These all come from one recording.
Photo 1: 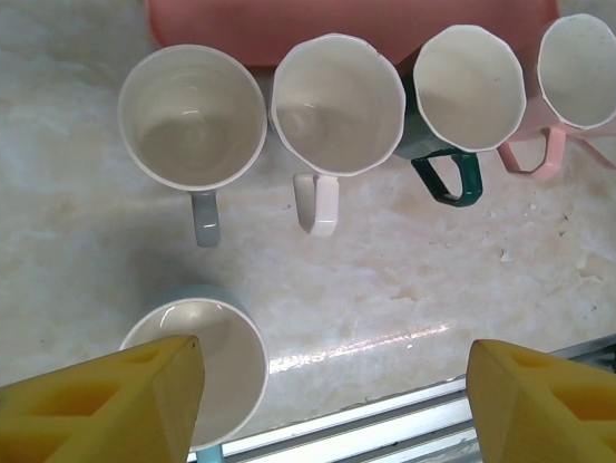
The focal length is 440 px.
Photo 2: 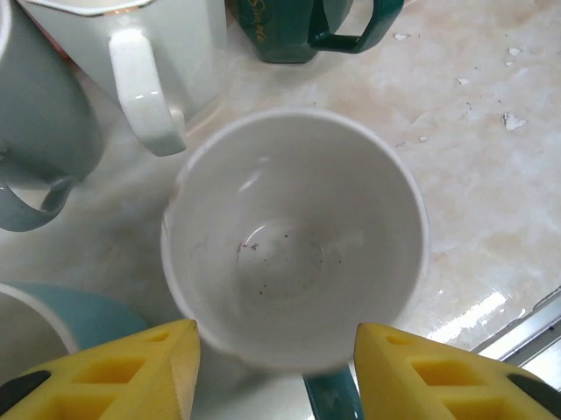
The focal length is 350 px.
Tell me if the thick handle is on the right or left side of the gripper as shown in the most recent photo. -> left
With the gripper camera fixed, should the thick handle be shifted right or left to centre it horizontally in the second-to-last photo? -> left
